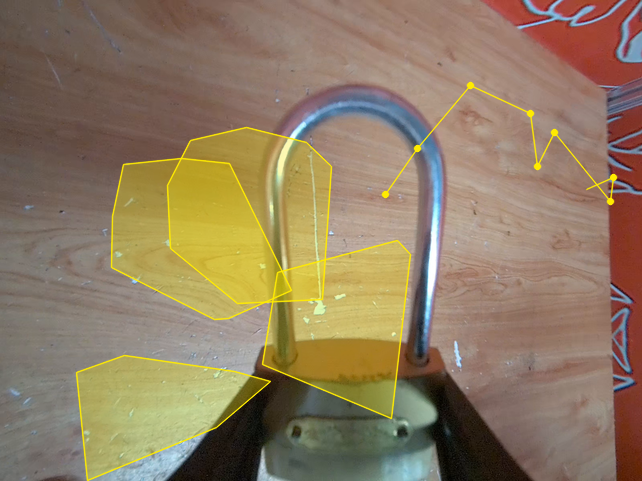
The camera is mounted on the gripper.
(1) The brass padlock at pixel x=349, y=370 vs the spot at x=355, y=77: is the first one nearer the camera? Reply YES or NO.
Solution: YES
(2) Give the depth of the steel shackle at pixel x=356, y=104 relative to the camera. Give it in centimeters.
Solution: 7
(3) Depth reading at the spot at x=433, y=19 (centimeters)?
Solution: 29
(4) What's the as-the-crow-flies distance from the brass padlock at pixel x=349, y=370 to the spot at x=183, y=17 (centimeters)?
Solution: 24
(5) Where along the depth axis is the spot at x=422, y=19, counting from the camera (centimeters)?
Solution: 28
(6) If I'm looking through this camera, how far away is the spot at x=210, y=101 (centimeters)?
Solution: 21
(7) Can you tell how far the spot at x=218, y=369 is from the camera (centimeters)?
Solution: 20
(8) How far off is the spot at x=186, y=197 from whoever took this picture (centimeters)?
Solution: 20
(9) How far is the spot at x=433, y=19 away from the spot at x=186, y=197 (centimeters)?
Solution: 32
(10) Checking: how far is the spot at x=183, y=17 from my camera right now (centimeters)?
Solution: 20
